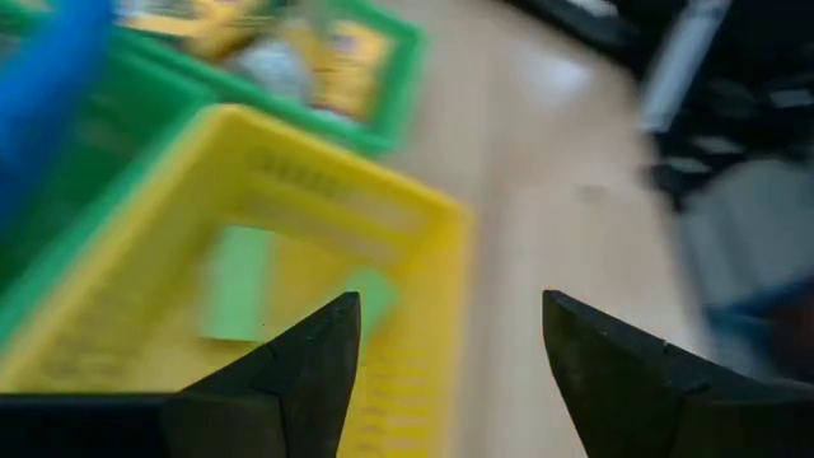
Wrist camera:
Prompt: To pick up the green Ticonderoga eraser at pixel 238,280, how wide is it across? Use cm.
Response: 2.2 cm

Prompt: Estimate how far the green Ticonderoga eraser at pixel 238,280 lies from the yellow slotted plastic tray at pixel 249,173 in the physical scene. Use cm.
Response: 4.6 cm

Prompt: What's the range from the camera to the yellow slotted plastic tray at pixel 249,173? Use cm.
Response: 17.7 cm

